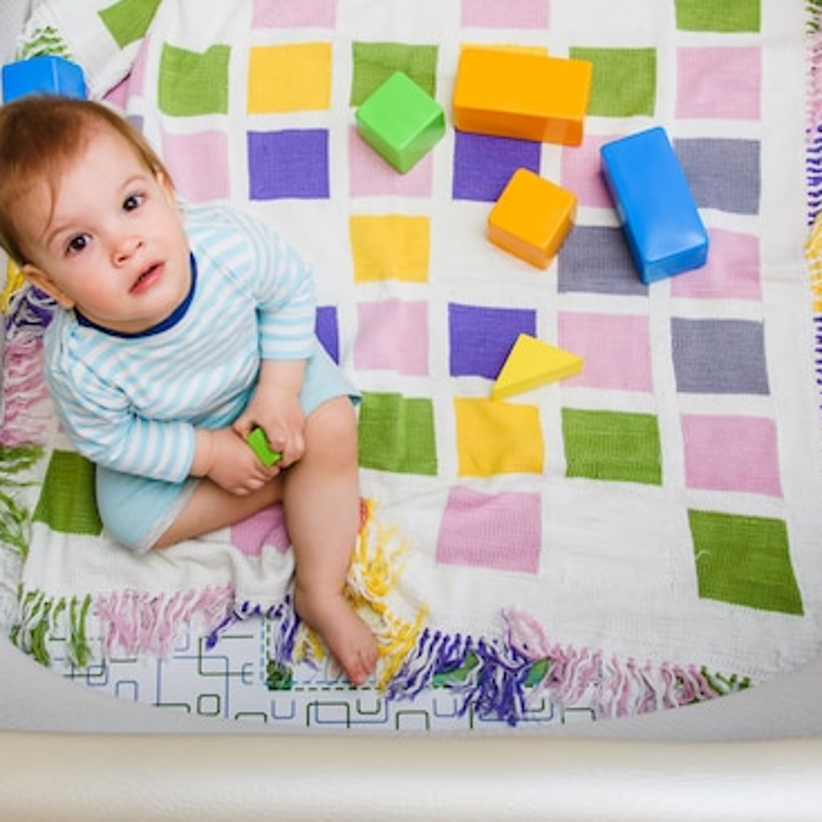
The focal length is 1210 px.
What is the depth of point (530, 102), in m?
1.141
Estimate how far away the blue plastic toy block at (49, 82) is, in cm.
116.6
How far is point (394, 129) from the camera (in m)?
1.148
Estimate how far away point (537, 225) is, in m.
1.110
